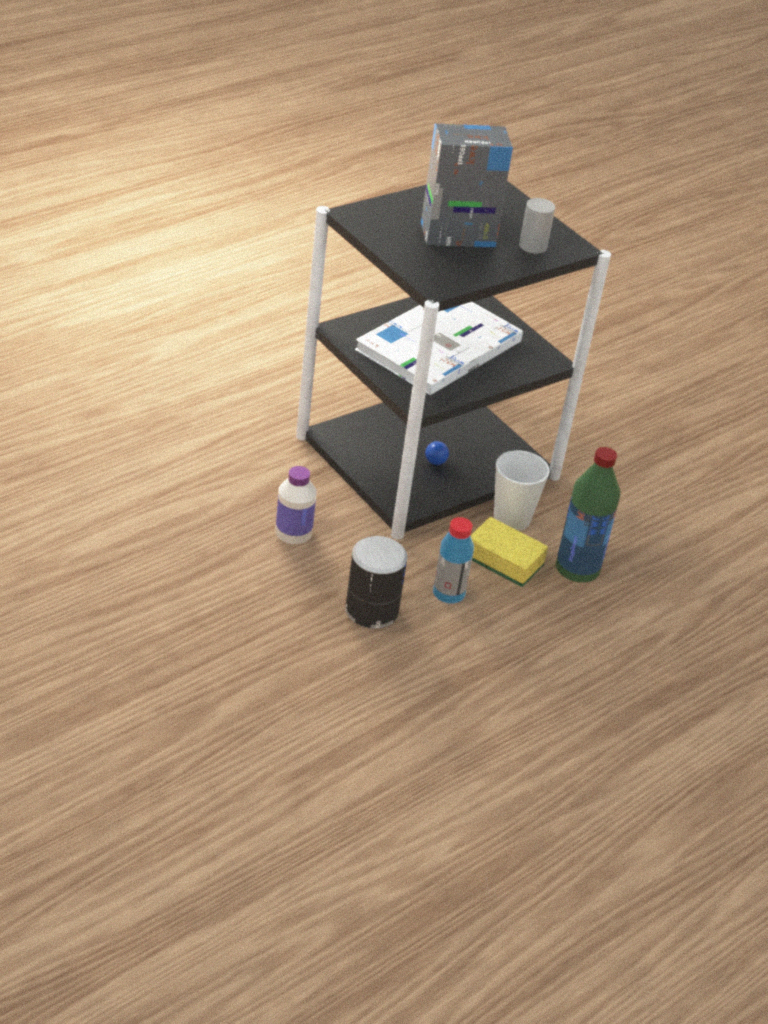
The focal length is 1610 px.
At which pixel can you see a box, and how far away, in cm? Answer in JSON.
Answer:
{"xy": [466, 185], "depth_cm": 213.8}

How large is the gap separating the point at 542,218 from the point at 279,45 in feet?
5.210

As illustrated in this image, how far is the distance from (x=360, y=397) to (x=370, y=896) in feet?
3.175

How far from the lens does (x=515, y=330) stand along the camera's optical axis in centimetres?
237.1

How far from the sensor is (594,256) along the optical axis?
7.274 ft

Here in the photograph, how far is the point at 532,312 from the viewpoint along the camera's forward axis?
9.299ft

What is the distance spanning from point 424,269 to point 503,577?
1.501ft

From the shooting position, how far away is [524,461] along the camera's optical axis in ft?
7.764

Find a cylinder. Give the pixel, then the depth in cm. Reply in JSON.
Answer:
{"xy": [537, 225], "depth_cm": 217.8}

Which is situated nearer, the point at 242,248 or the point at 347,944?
the point at 347,944

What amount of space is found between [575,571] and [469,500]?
204 millimetres

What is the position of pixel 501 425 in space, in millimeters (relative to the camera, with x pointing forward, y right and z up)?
(2542, 186, 137)

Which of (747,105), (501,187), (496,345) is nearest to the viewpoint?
(501,187)

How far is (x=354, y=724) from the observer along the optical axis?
2.049 meters

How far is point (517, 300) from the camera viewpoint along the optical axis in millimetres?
2859

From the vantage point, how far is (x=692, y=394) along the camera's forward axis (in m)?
2.694

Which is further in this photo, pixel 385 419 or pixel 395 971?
pixel 385 419

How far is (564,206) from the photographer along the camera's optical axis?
313.9 cm

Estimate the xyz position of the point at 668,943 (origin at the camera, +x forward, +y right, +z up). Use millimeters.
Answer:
(1844, 327, -495)
